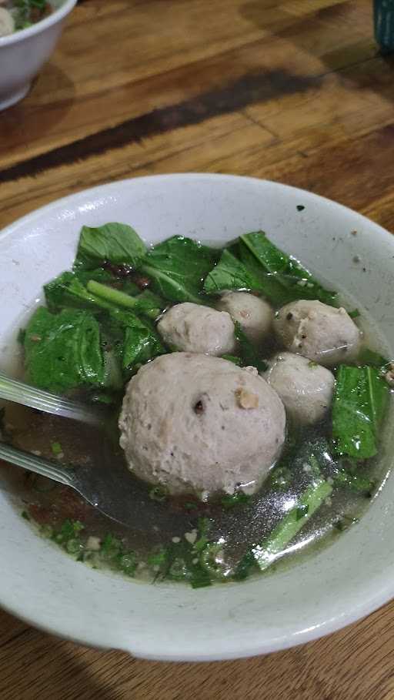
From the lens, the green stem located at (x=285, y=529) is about 33cm away.
